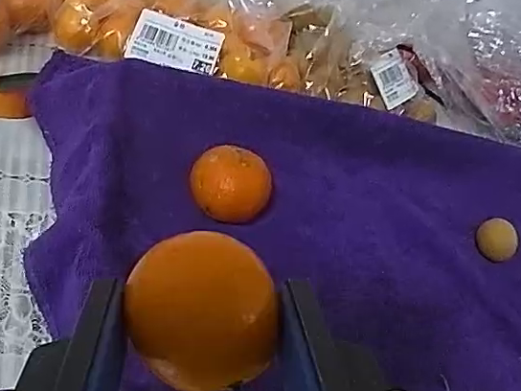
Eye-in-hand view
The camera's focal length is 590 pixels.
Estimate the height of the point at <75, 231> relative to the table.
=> 1.4 inches
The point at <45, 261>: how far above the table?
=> 1.0 inches
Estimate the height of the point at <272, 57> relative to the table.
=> 1.2 inches
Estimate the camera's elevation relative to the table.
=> 9.1 inches
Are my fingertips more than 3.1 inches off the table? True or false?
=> true
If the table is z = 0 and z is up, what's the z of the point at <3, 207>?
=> 0.0 inches
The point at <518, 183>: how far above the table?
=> 0.9 inches
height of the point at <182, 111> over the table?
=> 0.9 inches
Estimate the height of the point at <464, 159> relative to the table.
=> 1.0 inches
